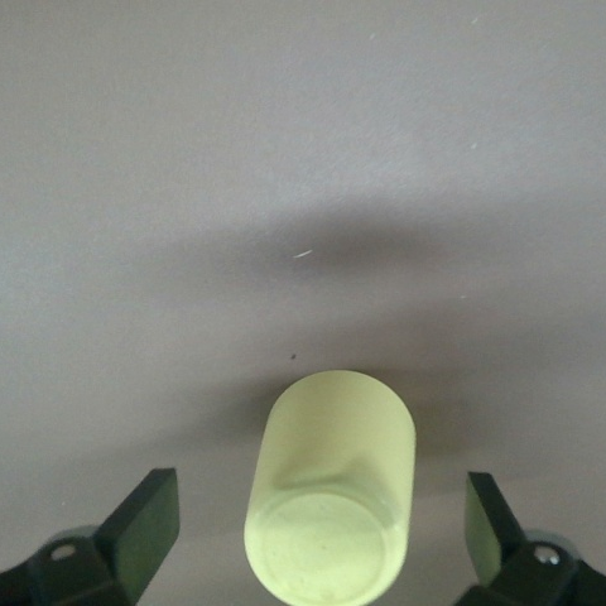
### Looking at the image, how far left or right of the fingertips is the yellow cup at x=332, y=505?
0.1 in right, approximately.

